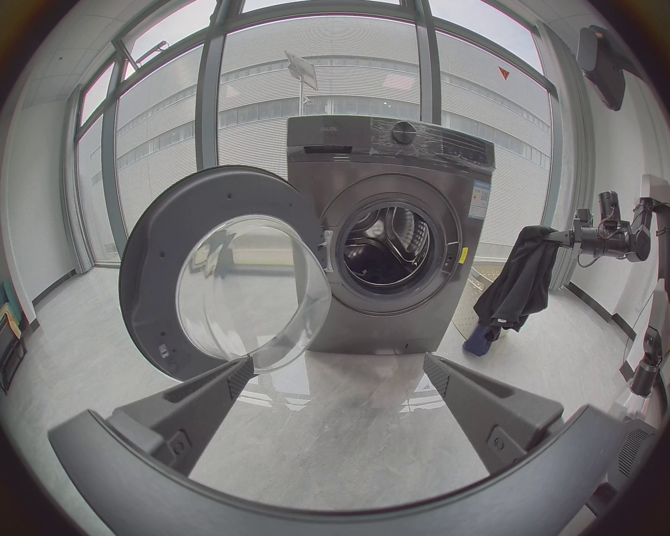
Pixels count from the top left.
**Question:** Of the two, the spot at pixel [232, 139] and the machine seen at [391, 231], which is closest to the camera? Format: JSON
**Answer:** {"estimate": "machine seen at [391, 231]"}

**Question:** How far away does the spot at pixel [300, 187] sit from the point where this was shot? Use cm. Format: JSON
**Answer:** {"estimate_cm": 44.8}

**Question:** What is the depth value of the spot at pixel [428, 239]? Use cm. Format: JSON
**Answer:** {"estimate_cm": 52.7}

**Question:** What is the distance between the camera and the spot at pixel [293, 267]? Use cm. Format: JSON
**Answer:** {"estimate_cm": 37.8}

